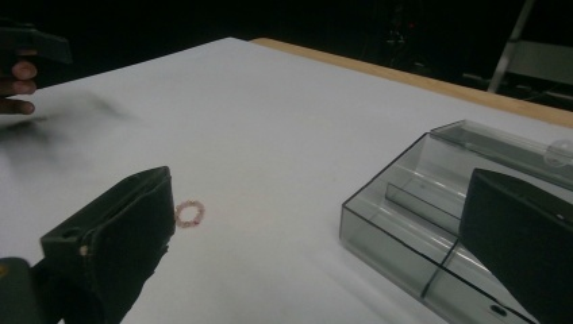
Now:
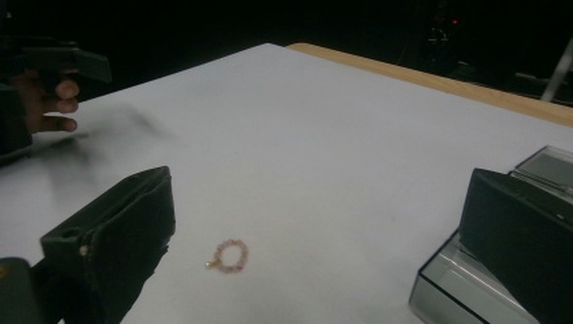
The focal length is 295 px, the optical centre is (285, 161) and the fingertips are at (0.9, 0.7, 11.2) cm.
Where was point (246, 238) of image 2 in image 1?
[203, 199]
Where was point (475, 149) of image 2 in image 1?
[410, 125]
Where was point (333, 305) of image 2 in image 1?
[277, 247]
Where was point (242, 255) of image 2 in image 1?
[199, 213]
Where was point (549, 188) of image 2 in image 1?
[452, 143]
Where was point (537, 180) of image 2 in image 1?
[444, 138]
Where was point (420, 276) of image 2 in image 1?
[345, 208]
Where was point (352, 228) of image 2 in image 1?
[297, 189]
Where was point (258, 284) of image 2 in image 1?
[213, 234]
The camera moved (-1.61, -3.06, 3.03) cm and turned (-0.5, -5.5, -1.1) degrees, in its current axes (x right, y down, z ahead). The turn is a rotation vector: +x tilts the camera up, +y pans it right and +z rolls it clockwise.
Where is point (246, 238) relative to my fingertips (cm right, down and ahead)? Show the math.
In image 1: (203, 199)
Lens distortion: small
With the camera's turn undone = (203, 199) rotated by (0.5, 5.5, 1.1) degrees = (232, 194)
Shift in y = 194 - 238 = -44 px
Pixels from centre = 194 - 161 = 33 px
Depth = (focal length · move down - pixels from centre · move ahead) / shift = (295 · (-3.06) - 33 · 3.03) / (-44) = (-902.7 - 99.99) / (-44) = -1002.69 / (-44) = 22.8 cm
Right of the camera = (x - centre x) · depth / focal length = (246 - 285) · 22.8 / 295 = -3.0 cm
Down from the camera = (y - centre y) · depth / focal length = (238 - 161) · 22.8 / 295 = 6.0 cm
Offset = (right, down, depth) - fingertips = (-3.0, 6.0, 22.8) - (0.9, 0.7, 11.2) = (-3.9, 5.3, 11.6) cm
Between the fingers? no
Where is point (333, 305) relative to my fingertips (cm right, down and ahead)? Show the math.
In image 1: (277, 247)
Lens distortion: small
With the camera's turn undone = (277, 247) rotated by (0.5, 5.5, 1.1) degrees = (304, 244)
Shift in y = 244 - 305 = -61 px
Pixels from centre = 244 - 161 = 83 px
Depth = (focal length · move down - pixels from centre · move ahead) / shift = (295 · (-3.06) - 83 · 3.03) / (-61) = (-902.7 - 251.49) / (-61) = -1154.19 / (-61) = 18.9 cm
Right of the camera = (x - centre x) · depth / focal length = (333 - 285) · 18.9 / 295 = 3.1 cm
Down from the camera = (y - centre y) · depth / focal length = (305 - 161) · 18.9 / 295 = 9.2 cm
Offset = (right, down, depth) - fingertips = (3.1, 9.2, 18.9) - (0.9, 0.7, 11.2) = (2.2, 8.5, 7.7) cm
Between the fingers? no
